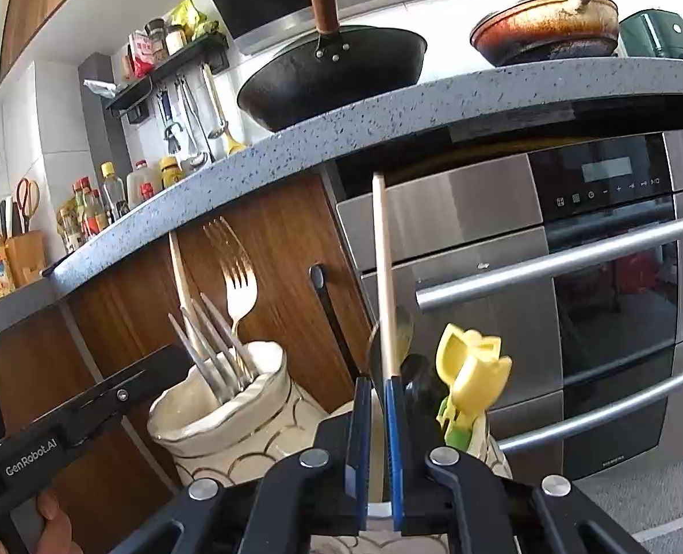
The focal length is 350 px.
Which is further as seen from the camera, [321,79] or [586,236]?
[321,79]

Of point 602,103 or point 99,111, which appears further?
point 99,111

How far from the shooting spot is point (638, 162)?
0.273 m

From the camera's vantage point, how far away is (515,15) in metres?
0.408

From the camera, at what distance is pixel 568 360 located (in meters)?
0.349

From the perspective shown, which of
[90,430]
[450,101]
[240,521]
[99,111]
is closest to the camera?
[240,521]

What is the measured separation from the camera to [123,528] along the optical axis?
1.280ft

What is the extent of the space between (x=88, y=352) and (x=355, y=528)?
594 mm

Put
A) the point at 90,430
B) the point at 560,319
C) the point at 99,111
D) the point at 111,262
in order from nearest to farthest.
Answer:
the point at 90,430, the point at 560,319, the point at 111,262, the point at 99,111

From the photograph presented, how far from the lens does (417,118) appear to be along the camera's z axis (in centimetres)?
28.4

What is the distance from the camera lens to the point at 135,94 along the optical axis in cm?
81.8

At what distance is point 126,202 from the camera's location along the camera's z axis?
78.7cm

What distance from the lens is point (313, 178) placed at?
0.343 metres

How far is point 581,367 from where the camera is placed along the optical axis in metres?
0.349

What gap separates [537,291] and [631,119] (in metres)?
0.302

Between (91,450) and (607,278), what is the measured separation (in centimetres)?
76.1

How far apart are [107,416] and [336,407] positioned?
33.1 centimetres

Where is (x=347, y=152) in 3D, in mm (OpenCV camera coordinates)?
(4, -111, 303)

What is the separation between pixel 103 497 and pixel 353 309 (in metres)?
0.511

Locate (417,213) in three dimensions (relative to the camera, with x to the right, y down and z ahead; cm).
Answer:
(7.3, -6.2, 33.6)

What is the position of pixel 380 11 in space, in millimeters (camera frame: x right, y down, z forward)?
(82, -713, 745)

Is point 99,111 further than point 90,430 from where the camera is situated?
Yes

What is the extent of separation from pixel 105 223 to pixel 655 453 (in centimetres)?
126.9
